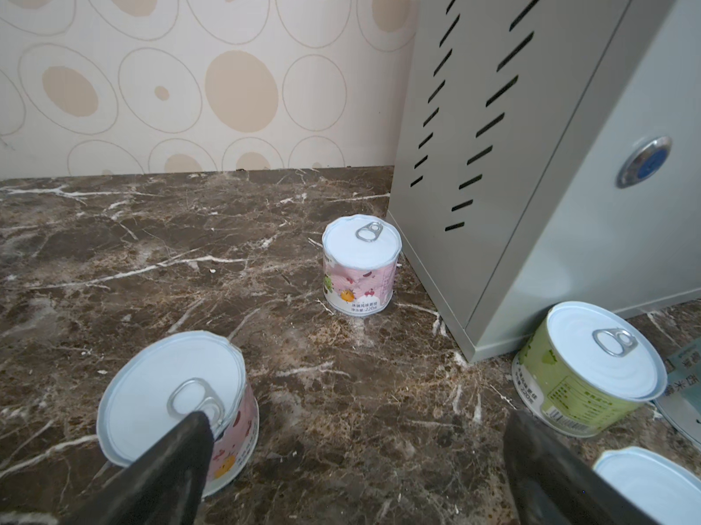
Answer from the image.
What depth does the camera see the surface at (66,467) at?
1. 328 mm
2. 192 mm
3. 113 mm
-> 2. 192 mm
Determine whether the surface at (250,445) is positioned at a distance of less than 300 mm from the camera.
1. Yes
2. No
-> 1. Yes
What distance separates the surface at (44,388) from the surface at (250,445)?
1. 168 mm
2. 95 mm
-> 1. 168 mm
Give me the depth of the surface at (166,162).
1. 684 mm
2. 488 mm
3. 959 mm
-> 2. 488 mm
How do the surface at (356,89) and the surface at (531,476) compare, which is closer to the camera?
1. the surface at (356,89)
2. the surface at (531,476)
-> 2. the surface at (531,476)
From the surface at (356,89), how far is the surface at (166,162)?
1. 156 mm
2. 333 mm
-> 2. 333 mm
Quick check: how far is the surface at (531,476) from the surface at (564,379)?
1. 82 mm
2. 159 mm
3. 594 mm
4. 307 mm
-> 2. 159 mm
